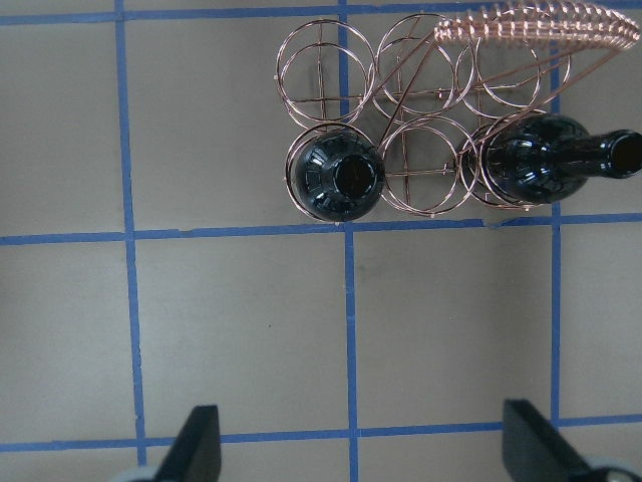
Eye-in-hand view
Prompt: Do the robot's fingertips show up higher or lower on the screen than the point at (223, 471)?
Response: higher

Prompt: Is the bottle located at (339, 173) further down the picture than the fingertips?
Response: no

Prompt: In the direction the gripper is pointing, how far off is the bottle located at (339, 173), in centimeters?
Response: 11.4

